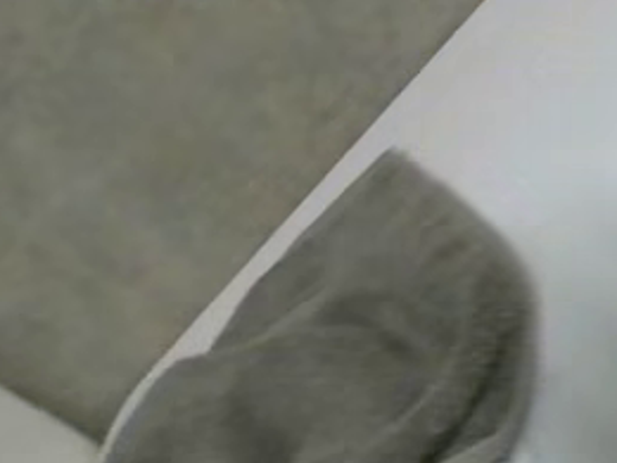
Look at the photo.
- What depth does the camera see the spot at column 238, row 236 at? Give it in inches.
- 27.2 in
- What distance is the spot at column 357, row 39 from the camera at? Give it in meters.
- 0.650 m
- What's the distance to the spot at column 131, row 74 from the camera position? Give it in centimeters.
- 63.7 cm
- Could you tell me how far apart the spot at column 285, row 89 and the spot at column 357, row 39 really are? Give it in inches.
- 2.4 in
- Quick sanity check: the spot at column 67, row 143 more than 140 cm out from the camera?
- no
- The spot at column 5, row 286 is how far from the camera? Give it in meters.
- 0.680 m
